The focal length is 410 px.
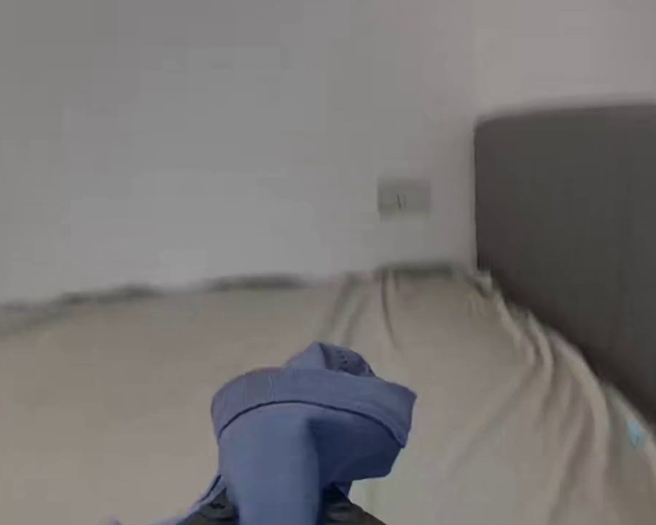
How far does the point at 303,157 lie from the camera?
130.4 cm

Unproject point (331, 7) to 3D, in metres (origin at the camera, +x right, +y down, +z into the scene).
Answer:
(0.031, -0.819, 1.181)

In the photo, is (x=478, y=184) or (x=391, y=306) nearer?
(x=391, y=306)

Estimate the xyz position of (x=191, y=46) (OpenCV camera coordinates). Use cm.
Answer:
(-41.3, -70.8, 118.0)

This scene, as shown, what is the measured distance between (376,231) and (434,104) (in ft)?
1.527

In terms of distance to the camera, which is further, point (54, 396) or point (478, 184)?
point (478, 184)

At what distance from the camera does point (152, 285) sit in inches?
54.20

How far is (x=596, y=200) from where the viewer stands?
0.695 meters

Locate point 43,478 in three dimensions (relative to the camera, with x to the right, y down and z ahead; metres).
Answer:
(-0.446, 0.332, 0.483)

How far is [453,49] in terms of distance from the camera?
1.236 meters

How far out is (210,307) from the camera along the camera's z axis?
120.6cm

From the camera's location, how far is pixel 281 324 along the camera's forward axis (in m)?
1.048

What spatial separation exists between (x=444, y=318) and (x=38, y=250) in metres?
1.427

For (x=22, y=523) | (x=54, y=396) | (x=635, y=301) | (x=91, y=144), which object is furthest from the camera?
(x=91, y=144)

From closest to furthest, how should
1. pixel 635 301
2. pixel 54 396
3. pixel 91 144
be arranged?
pixel 635 301 < pixel 54 396 < pixel 91 144

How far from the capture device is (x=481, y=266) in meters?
1.330

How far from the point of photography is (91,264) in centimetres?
133.9

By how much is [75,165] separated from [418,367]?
127.1 cm

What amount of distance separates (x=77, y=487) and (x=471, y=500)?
22.39 inches

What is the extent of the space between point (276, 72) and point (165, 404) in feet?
3.365

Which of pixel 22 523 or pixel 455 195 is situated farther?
pixel 455 195

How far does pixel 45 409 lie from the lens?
674mm

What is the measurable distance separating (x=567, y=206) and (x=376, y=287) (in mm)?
639
